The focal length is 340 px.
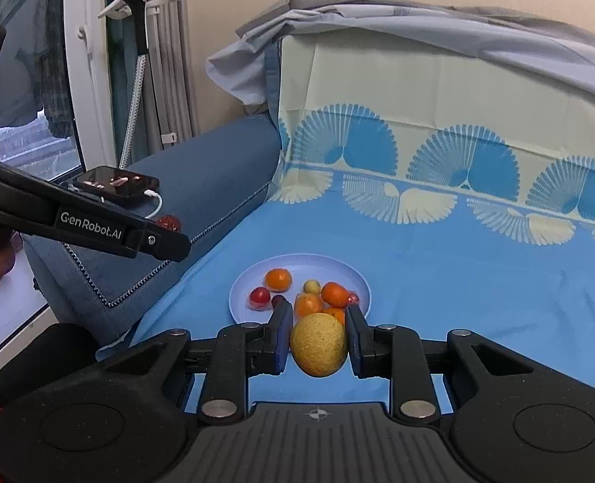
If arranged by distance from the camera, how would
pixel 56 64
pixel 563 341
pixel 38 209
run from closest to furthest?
pixel 38 209
pixel 563 341
pixel 56 64

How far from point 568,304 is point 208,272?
0.600 metres

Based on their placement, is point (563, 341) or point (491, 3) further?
point (491, 3)

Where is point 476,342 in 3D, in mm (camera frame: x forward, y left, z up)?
(81, -49, -29)

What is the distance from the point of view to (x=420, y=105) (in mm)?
693

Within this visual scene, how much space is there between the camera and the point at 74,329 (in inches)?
15.09

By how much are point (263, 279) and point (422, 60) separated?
0.593 metres

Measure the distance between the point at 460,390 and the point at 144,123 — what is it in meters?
1.105

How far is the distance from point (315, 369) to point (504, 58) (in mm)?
776

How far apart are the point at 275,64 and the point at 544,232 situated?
2.533ft

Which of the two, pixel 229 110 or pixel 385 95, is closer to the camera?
pixel 385 95

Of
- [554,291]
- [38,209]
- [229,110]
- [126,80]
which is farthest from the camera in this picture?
[229,110]

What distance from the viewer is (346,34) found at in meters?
0.700

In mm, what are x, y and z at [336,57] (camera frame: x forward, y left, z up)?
(730, -89, 447)

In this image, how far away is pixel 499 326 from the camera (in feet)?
1.321

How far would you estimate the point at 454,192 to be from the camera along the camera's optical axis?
723 mm

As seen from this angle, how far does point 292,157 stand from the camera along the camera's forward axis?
2.721 feet

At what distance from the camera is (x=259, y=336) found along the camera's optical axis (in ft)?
0.348

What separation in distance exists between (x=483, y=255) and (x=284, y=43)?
2.277 ft

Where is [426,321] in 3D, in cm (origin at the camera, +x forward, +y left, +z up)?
(43.5, -17.7, -11.2)

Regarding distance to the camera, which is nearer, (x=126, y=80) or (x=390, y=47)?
(x=390, y=47)

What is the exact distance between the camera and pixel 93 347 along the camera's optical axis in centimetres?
37.3

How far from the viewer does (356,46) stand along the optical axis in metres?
0.702
